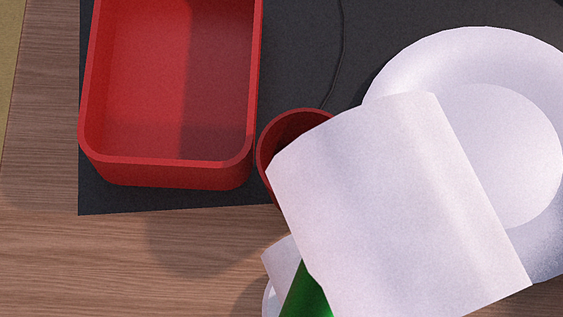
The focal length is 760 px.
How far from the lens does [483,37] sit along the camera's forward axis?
0.66 metres

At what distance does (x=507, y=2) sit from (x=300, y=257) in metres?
0.37

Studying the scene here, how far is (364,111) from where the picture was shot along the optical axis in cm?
27.7

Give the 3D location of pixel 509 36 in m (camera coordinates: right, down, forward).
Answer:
(0.199, -0.106, 0.664)

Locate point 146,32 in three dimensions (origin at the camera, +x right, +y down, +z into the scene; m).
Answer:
(-0.119, -0.111, 0.671)

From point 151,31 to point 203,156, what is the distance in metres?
0.12

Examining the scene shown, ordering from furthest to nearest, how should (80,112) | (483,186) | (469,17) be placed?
(469,17) → (483,186) → (80,112)

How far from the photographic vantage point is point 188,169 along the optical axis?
579 mm

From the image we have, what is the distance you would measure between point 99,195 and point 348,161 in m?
0.40

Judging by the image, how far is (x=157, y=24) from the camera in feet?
2.21

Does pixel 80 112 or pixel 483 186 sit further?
pixel 483 186

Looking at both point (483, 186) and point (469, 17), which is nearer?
point (483, 186)

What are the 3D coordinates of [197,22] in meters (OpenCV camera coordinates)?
(-0.074, -0.120, 0.675)

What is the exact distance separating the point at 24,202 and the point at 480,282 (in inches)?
18.07

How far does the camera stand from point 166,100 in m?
0.65

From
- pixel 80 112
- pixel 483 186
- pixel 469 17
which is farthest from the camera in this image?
pixel 469 17

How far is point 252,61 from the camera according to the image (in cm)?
59.8

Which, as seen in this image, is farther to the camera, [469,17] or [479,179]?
[469,17]

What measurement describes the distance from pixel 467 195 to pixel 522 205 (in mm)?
380

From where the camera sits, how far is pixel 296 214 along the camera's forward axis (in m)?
0.29

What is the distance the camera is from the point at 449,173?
0.907ft

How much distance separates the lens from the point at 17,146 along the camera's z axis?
2.098 ft
